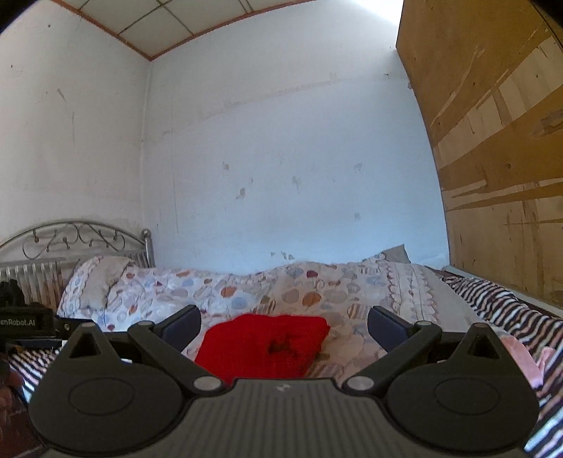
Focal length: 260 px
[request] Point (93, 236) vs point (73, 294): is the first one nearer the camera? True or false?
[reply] False.
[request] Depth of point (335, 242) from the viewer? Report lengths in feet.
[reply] Around 5.6 feet.
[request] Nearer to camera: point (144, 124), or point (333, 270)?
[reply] Point (333, 270).
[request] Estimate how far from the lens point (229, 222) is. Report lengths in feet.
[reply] Around 6.2 feet.
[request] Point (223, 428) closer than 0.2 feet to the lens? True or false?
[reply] True.
